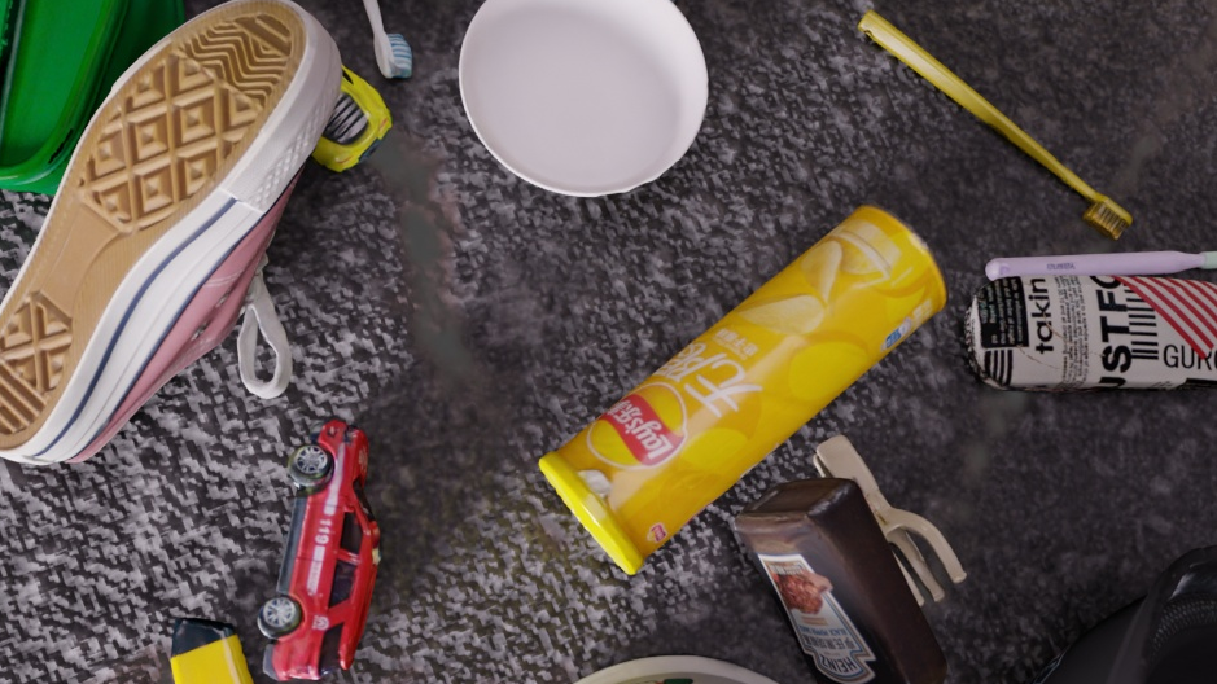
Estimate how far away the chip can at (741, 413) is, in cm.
59.1
